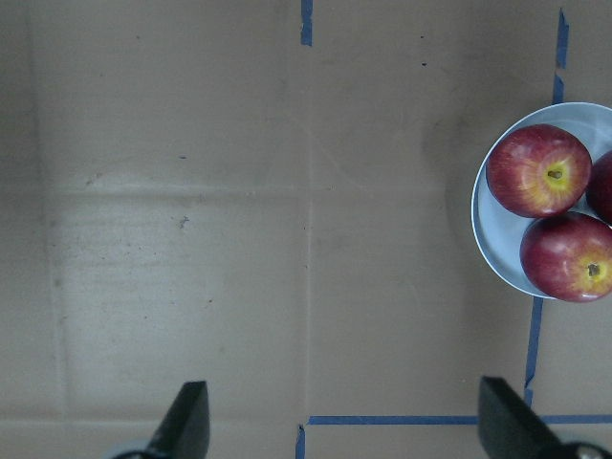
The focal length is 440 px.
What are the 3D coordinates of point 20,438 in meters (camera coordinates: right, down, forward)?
(-0.302, 0.220, 0.454)

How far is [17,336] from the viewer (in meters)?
0.44

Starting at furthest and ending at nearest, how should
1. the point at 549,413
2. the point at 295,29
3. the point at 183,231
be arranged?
the point at 549,413 → the point at 183,231 → the point at 295,29

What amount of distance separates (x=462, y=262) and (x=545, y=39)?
219mm

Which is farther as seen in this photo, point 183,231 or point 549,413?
point 549,413

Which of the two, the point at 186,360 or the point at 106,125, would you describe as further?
the point at 186,360

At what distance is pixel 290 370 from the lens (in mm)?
447

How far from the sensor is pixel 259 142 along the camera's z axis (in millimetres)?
411

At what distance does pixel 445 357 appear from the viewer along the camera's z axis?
44.8 centimetres

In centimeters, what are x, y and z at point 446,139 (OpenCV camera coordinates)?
(12.6, -8.2, 41.4)

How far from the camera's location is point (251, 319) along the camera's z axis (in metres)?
0.44

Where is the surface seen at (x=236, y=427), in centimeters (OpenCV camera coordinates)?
(-7.8, 20.8, 45.6)

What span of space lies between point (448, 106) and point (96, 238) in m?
0.35

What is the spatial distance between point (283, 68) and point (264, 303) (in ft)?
0.73

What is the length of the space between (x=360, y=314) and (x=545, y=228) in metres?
0.19

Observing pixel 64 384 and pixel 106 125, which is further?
pixel 64 384

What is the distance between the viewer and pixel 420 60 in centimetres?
40.2

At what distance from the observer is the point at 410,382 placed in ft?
1.48

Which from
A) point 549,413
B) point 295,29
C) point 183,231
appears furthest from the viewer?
point 549,413

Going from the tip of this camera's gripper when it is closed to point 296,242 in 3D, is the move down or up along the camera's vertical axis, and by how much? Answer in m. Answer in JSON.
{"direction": "up", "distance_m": 0.045}

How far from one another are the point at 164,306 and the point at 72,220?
4.70 inches

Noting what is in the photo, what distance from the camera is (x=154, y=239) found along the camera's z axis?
1.389 ft

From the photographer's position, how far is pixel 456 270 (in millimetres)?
434

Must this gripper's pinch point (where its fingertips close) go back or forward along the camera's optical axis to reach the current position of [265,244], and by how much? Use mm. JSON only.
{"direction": "forward", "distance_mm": 267}

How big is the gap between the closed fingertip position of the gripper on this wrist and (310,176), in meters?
0.28

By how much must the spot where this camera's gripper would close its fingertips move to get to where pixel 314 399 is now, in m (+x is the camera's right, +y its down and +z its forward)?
(-0.008, 0.117, 0.293)

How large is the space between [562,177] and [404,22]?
19.1 cm
